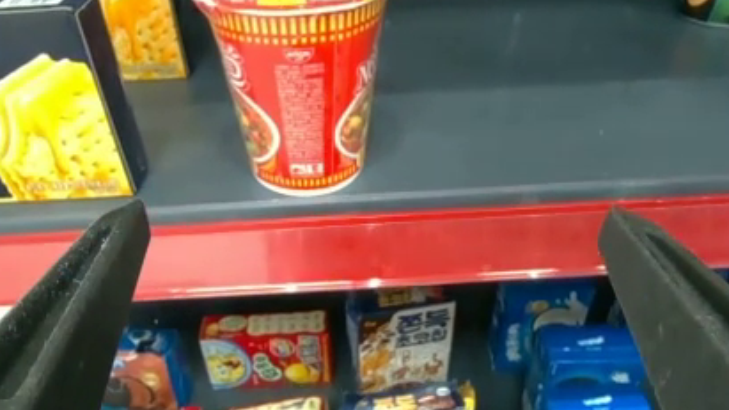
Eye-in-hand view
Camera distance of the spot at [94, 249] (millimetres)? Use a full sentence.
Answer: In camera coordinates, the spot at [94, 249] has a depth of 103 millimetres.
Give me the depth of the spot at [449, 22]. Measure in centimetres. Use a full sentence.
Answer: The z-distance from the camera to the spot at [449, 22] is 51.6 centimetres.
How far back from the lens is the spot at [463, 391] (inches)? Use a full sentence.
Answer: Seen from the camera, the spot at [463, 391] lies at a depth of 20.1 inches.
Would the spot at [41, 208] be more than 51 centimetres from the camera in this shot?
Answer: No.
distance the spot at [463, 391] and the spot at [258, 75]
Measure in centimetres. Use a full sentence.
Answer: The segment joining the spot at [463, 391] and the spot at [258, 75] has a length of 35.5 centimetres.
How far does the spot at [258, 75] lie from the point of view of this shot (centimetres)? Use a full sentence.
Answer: Measured from the camera, the spot at [258, 75] is 27.5 centimetres away.
